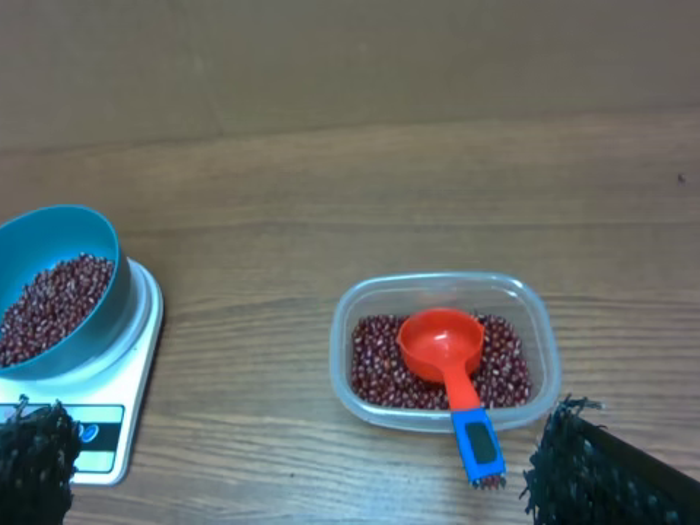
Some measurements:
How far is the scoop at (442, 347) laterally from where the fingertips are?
0.11 meters right
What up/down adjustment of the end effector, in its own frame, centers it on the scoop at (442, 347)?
0.16 meters down
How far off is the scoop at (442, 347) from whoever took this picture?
0.39 meters
